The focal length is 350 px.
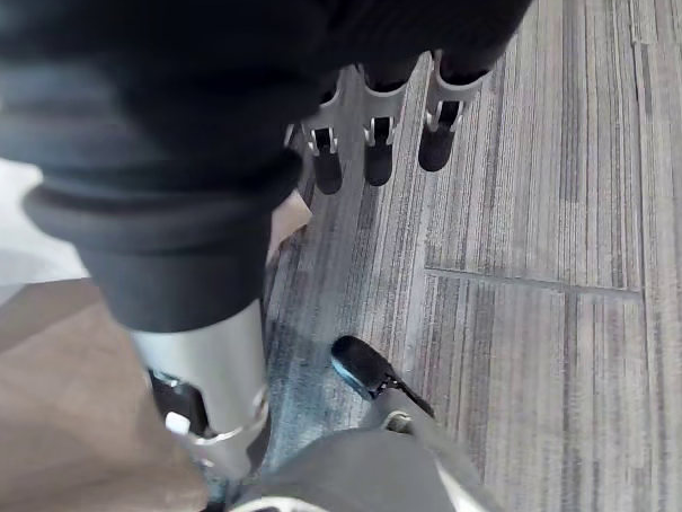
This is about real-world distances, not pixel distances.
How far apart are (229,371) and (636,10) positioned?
3.398 ft

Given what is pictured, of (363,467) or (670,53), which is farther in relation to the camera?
(670,53)

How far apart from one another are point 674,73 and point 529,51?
0.26m

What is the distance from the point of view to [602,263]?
2.007 feet

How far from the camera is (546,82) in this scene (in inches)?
28.19

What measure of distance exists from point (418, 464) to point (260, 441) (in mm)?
80

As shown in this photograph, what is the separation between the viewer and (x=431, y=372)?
58.2cm

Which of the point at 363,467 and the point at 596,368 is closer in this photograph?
the point at 363,467

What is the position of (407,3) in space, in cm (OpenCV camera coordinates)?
(1.2, -4.5, 6.6)

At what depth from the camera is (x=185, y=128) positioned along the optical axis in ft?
0.17

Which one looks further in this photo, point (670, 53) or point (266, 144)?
point (670, 53)

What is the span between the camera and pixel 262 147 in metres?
0.06

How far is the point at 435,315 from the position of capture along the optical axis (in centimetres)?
60.7

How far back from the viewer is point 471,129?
0.70 m

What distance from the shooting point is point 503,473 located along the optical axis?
538 millimetres

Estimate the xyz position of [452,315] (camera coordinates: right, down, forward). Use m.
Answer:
(0.185, 0.099, 0.605)

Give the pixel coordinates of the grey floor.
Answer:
(558,184)

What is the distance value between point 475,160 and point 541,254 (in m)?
0.20
